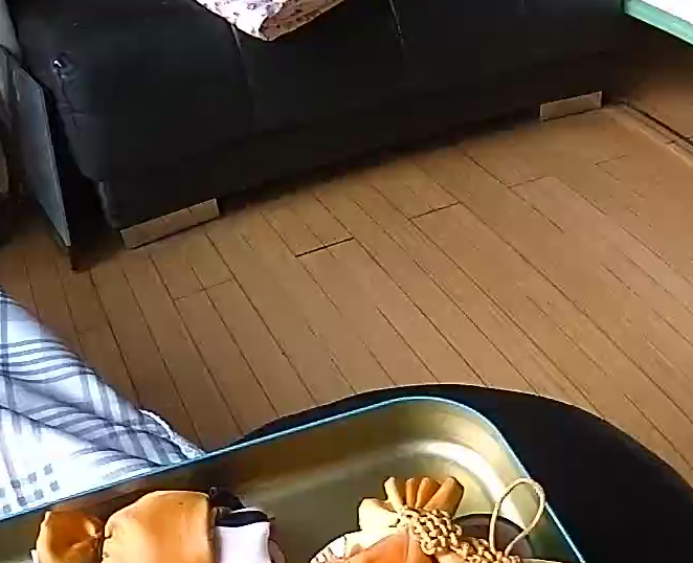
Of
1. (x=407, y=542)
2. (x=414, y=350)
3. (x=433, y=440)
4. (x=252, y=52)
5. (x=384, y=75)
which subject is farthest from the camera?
(x=384, y=75)

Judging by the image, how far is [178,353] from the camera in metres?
1.003

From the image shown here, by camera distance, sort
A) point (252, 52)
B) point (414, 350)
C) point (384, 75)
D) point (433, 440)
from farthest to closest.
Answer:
point (384, 75) → point (252, 52) → point (414, 350) → point (433, 440)

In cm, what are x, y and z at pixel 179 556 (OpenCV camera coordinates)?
(-6.1, 10.1, 27.2)

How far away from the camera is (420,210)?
48.01 inches

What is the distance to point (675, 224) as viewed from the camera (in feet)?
3.834

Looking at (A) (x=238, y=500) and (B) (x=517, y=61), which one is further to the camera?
(B) (x=517, y=61)

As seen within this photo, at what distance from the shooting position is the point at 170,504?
0.947ft

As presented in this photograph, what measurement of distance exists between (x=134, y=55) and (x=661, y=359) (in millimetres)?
786

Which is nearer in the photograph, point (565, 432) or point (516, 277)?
point (565, 432)

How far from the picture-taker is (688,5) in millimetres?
1207

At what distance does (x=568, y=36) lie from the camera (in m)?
1.321

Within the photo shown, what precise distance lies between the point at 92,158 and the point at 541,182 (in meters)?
0.707

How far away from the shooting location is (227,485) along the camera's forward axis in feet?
1.073

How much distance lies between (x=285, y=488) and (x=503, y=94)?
113.8 cm

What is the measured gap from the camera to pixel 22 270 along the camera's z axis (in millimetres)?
1191

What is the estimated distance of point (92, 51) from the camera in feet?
3.261

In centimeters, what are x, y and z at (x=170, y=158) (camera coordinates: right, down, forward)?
(-25.0, -18.4, 111.6)

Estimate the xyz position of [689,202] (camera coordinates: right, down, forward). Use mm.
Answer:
(570, -150, 1219)

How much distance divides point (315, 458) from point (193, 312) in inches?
29.65

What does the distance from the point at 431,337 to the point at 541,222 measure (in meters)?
0.317

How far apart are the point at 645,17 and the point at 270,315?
0.892 m

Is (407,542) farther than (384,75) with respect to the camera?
No
